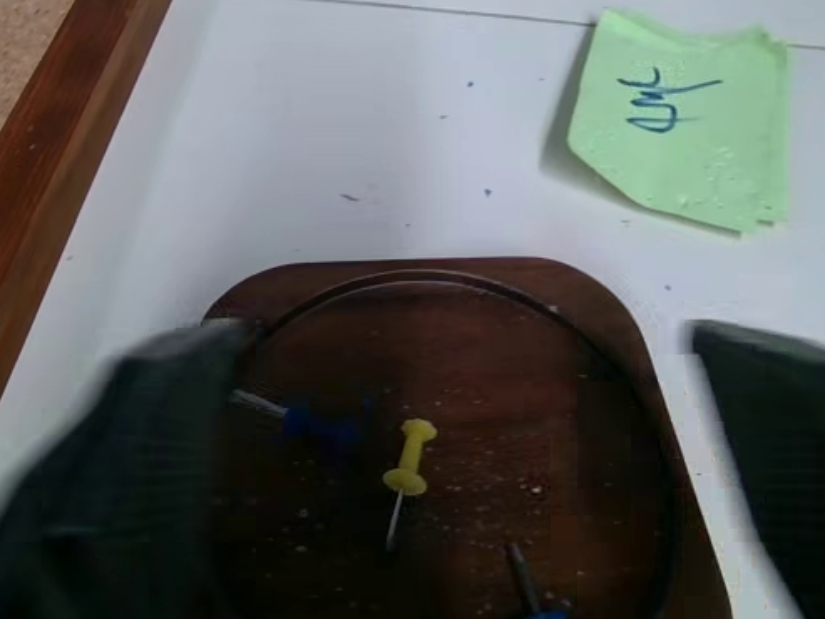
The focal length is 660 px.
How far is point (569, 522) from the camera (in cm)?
13.9
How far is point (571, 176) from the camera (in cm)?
21.2
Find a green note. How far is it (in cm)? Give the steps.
Pixel: (681, 112)
Edge pixels: (576, 107), (785, 135)
Apparent size = sqrt((785 - 576)**2 + (135 - 107)**2) = 211 px
Real size ~ 7.3 cm
Depth = focal length * real size / apparent size = 660 * 7.3 / 211 = 22.8 cm
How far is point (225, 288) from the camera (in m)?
0.18
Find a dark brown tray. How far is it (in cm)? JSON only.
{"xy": [554, 459], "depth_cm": 14.7}
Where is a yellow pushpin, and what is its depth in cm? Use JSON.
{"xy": [402, 477], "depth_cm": 14.3}
